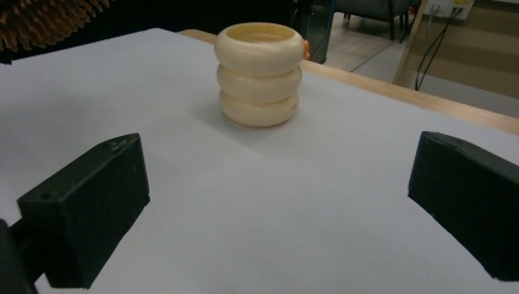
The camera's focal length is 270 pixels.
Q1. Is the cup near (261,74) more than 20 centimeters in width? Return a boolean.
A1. False

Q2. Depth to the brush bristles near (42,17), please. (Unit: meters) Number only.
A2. 0.209

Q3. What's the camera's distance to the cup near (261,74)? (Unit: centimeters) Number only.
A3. 28.1

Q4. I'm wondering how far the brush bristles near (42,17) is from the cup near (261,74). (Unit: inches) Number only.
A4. 7.5

